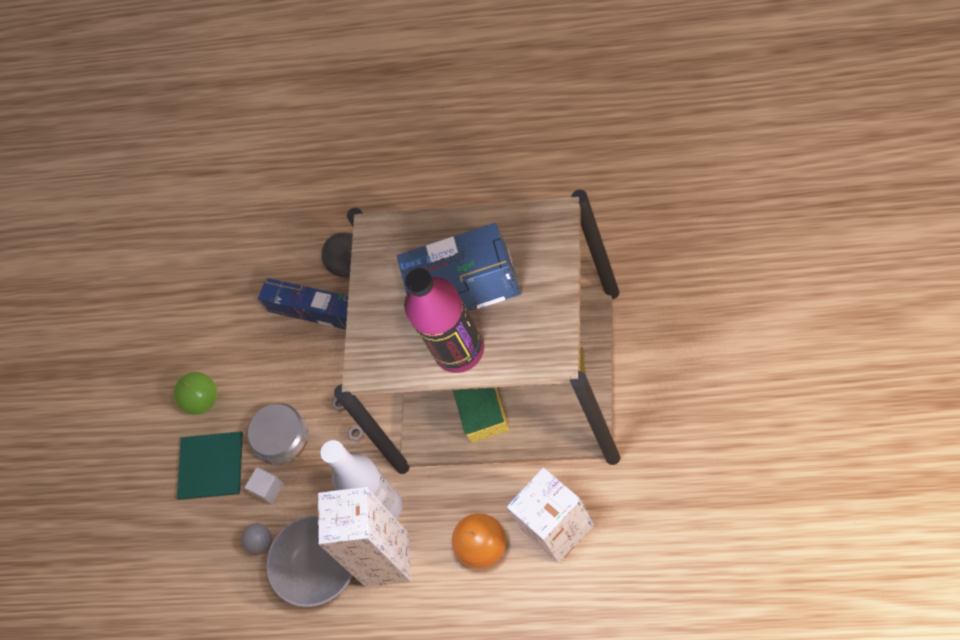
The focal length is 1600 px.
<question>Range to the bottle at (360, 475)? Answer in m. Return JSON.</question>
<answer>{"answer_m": 2.08}</answer>
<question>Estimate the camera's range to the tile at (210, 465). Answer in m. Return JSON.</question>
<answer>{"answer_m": 2.31}</answer>
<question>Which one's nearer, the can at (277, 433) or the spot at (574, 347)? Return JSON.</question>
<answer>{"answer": "spot at (574, 347)"}</answer>
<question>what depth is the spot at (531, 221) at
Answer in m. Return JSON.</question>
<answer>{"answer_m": 2.03}</answer>
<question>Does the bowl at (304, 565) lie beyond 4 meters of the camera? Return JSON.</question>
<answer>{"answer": false}</answer>
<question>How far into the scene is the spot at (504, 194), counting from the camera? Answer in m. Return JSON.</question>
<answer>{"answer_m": 2.40}</answer>
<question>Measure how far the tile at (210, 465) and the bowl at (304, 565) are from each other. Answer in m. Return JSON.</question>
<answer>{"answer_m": 0.22}</answer>
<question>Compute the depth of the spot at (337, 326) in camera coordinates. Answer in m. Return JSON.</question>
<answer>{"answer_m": 2.36}</answer>
